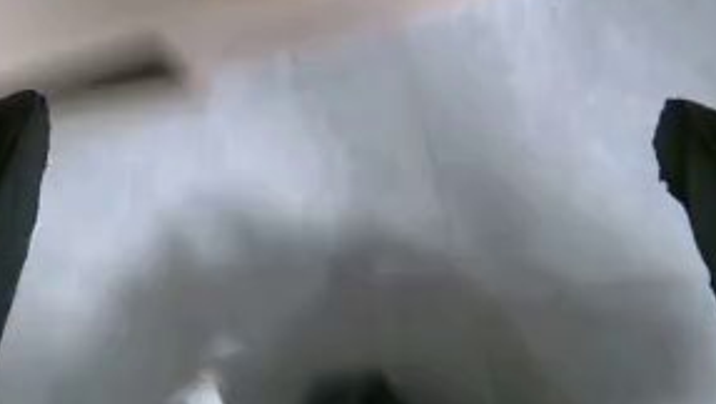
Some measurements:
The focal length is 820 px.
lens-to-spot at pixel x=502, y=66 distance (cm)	64.3
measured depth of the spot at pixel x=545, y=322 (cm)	68.2
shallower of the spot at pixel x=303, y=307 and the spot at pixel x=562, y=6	spot at pixel x=562, y=6
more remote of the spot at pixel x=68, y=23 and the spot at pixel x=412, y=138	spot at pixel x=412, y=138
